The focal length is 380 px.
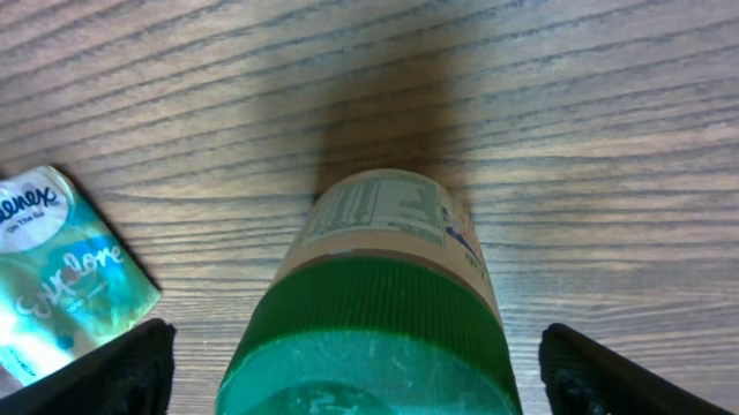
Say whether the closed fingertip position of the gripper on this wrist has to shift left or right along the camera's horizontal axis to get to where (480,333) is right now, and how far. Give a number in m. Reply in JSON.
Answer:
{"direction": "right", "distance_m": 0.023}

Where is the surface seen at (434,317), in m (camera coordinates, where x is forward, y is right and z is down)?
(0.071, 0.013, 0.021)

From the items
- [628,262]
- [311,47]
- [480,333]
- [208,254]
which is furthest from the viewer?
[208,254]

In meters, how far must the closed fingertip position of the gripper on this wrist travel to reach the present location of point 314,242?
0.029

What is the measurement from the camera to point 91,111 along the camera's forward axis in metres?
0.143

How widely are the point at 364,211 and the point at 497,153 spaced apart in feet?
0.194

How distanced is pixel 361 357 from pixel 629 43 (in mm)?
122

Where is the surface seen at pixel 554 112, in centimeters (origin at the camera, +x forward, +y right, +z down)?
(12.5, 6.3, -3.1)

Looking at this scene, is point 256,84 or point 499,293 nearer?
point 256,84

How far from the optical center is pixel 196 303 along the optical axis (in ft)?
0.592

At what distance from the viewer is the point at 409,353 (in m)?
0.065

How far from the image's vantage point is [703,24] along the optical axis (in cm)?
11.0

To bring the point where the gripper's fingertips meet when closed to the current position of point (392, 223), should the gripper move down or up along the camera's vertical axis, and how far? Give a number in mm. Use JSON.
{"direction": "up", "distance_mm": 30}

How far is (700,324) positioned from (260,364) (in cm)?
18.1

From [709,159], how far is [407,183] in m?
0.104

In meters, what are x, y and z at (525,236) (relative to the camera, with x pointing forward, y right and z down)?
(0.146, 0.062, 0.012)

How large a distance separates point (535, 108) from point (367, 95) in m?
0.057

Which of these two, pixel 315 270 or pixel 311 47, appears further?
pixel 311 47

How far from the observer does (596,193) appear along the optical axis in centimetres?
13.5

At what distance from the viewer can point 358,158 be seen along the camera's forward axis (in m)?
0.140

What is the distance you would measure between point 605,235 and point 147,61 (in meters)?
0.181

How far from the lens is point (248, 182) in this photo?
0.489ft

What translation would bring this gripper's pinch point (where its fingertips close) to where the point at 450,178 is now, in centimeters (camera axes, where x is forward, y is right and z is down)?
(4.4, 3.2, -4.5)

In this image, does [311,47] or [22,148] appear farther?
[22,148]

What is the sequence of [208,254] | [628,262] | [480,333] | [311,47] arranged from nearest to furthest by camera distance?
[480,333]
[311,47]
[628,262]
[208,254]

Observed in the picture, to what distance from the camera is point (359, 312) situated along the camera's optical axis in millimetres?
69

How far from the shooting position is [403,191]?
11.5cm
